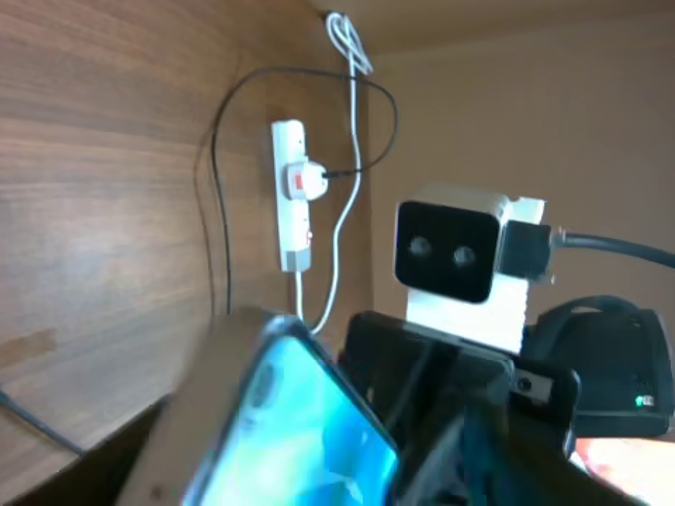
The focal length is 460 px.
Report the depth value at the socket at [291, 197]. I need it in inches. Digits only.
23.2
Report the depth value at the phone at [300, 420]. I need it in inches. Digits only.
3.0
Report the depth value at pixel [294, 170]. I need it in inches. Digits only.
22.6
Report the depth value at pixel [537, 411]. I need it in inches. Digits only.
7.2
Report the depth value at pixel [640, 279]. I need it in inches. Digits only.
33.1
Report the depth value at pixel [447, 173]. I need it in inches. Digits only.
36.1
